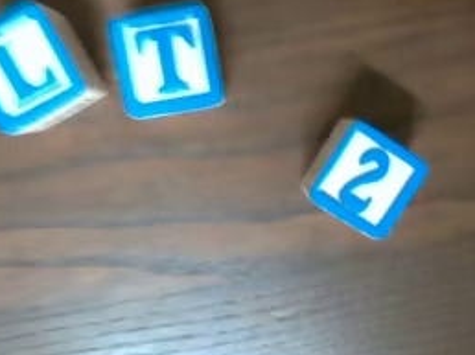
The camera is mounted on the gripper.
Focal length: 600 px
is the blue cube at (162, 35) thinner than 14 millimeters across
no
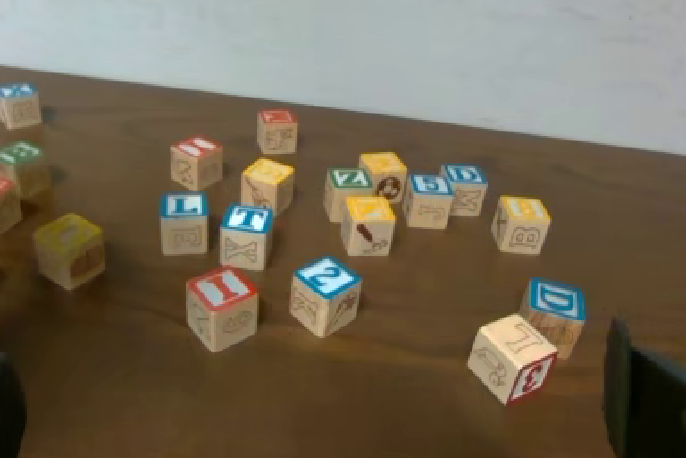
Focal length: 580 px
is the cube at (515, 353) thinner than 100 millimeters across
yes
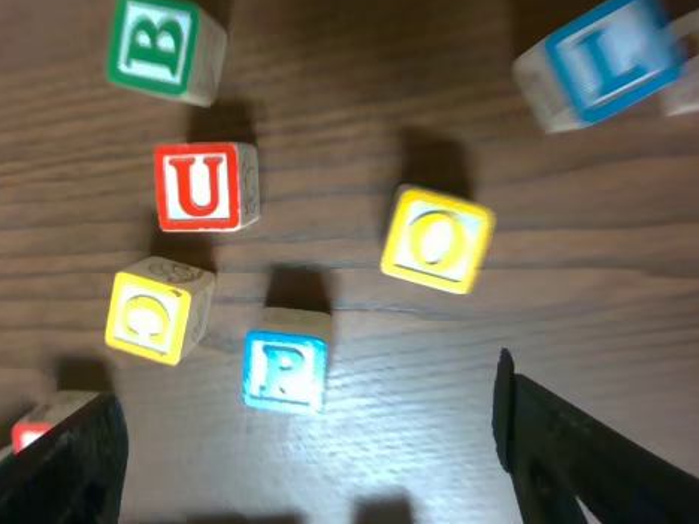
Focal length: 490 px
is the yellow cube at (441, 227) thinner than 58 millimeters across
yes
